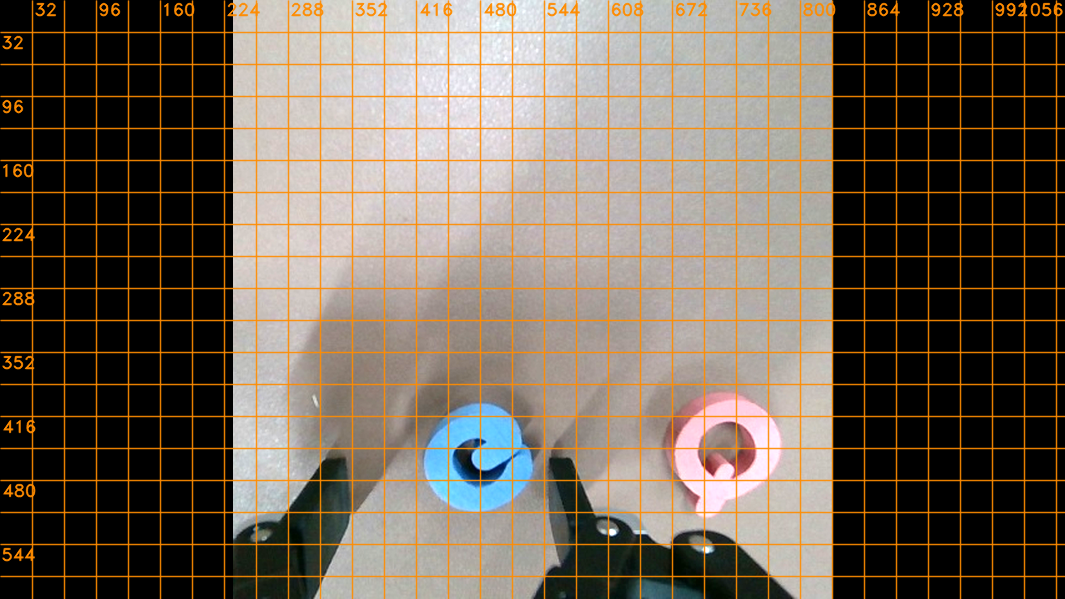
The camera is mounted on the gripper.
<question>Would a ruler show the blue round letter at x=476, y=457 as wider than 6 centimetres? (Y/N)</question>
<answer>N</answer>
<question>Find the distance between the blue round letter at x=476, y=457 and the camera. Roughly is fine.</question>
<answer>Roughly 14 centimetres.</answer>
